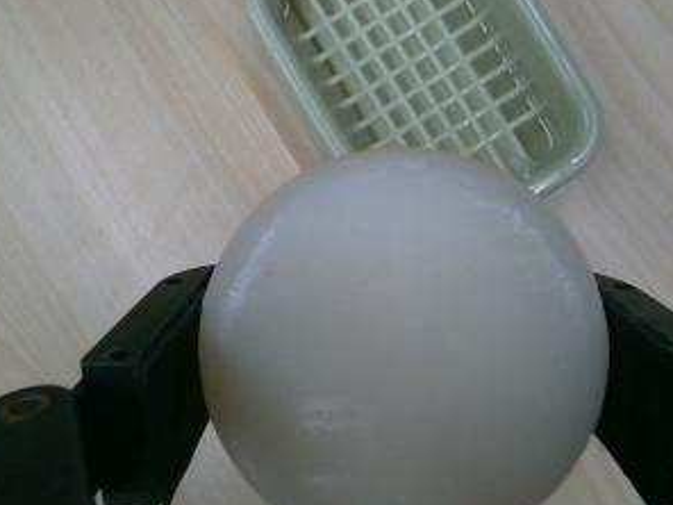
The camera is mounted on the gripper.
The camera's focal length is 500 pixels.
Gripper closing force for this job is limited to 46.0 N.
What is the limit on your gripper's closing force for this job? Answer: My gripper's closing force is limited to 46.0 N.
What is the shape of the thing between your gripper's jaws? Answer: Round, like a ball or dome
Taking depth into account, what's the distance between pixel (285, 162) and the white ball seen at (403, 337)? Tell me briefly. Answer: I get 14.1 centimetres.
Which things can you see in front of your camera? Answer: I can see a smooth, round, whitish object between my black gripper jaws and a pale green tray with a grid on a light wood-look surface.
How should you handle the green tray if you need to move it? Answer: Grip it by its rim and keep it level as you lift it.
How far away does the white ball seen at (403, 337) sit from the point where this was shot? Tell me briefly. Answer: That's 7.1 centimetres.
